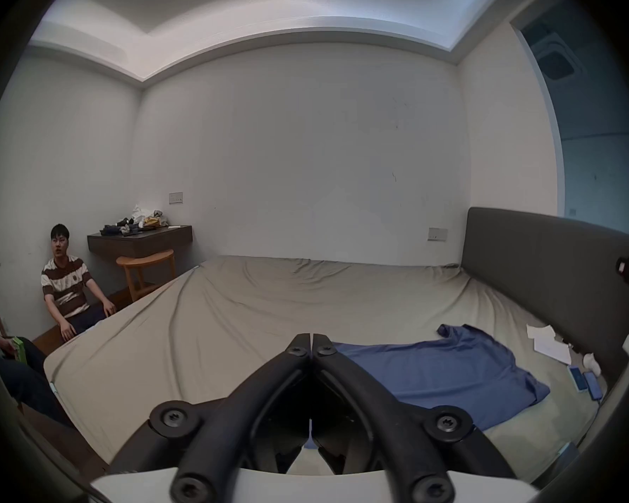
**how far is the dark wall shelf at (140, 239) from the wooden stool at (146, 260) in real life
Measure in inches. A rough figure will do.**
6

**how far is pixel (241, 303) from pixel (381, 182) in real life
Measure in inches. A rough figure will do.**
46

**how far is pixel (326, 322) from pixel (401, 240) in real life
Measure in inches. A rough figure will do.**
38

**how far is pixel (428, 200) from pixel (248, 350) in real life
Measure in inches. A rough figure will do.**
57

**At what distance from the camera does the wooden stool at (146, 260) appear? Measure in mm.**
984

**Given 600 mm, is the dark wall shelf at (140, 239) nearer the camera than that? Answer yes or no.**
no

